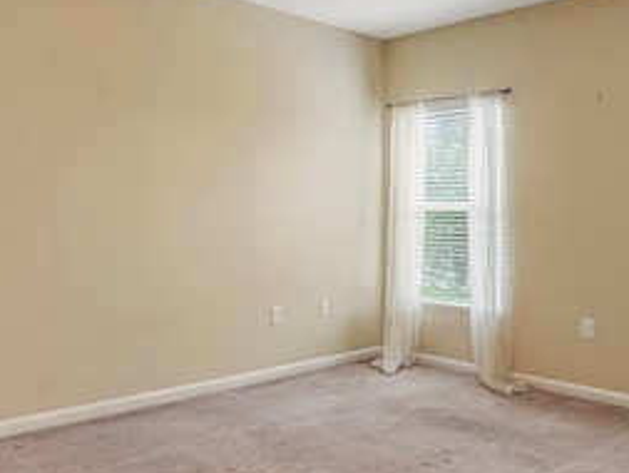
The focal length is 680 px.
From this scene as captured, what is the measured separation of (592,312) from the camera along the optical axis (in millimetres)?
4217

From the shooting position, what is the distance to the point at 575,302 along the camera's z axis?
430 centimetres

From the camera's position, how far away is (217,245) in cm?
437

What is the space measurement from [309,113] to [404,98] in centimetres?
87

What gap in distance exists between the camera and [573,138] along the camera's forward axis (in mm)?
4325

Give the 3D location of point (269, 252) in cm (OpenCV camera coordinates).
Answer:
(-31, 12, 466)

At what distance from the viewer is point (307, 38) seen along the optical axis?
16.1 ft

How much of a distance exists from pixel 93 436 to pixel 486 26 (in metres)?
3.70

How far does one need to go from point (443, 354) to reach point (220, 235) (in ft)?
6.44

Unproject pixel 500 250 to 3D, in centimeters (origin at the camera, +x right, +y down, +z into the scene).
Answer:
(127, 10, 458)

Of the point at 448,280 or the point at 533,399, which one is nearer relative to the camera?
the point at 533,399

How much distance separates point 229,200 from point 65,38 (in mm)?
1371

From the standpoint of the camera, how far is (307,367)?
4.86m

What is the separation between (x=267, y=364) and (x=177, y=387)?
72cm

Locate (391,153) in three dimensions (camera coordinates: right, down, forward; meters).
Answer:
(0.61, -0.65, 5.32)

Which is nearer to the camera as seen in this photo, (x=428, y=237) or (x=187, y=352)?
(x=187, y=352)

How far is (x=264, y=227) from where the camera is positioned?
464cm

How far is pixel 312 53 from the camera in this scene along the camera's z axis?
4.93 m

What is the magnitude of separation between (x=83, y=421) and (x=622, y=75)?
3728mm

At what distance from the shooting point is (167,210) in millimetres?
4107

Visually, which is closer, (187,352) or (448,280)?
(187,352)
